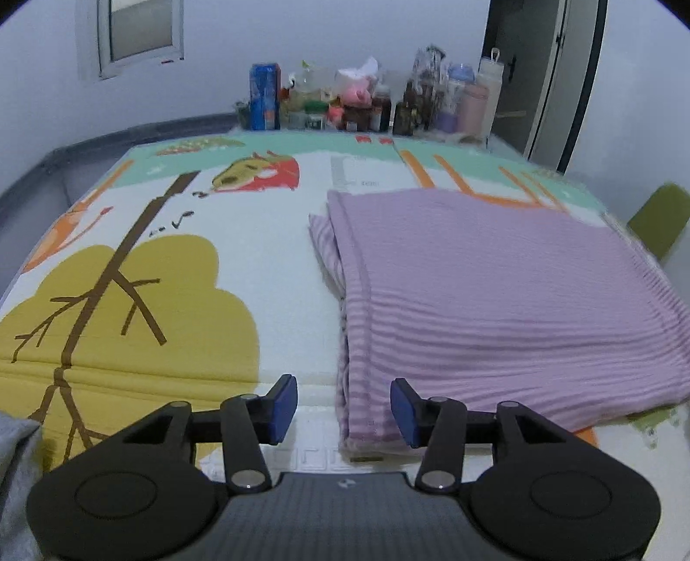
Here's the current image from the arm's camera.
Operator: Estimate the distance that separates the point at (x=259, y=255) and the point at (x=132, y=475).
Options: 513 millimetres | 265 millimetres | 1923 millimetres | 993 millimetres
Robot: 265 millimetres
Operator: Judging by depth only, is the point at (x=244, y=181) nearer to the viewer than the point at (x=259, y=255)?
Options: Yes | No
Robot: No
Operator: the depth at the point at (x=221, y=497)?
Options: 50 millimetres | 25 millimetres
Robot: 50 millimetres
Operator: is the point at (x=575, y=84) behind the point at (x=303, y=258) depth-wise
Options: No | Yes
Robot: Yes
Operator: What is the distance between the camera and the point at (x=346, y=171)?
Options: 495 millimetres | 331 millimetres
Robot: 495 millimetres
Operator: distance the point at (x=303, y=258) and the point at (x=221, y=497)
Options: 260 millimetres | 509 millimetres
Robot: 260 millimetres
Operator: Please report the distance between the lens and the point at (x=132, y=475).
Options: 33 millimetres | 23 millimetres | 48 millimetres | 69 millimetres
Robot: 48 millimetres
